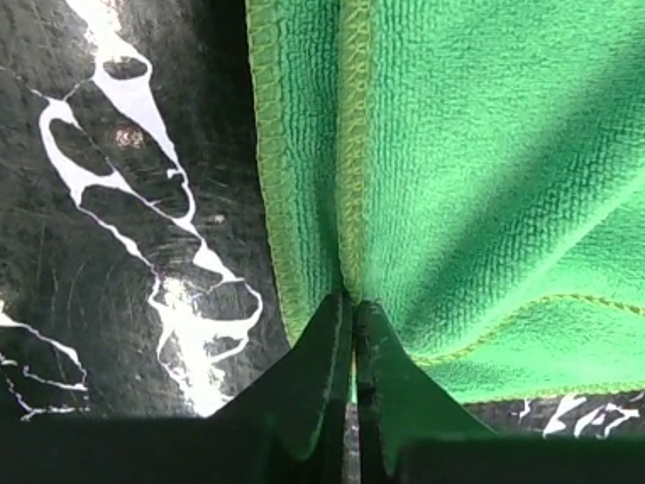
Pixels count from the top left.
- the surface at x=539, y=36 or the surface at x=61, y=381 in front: the surface at x=539, y=36
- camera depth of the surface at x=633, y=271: 153 millimetres
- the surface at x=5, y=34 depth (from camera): 116 millimetres
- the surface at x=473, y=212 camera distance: 139 millimetres
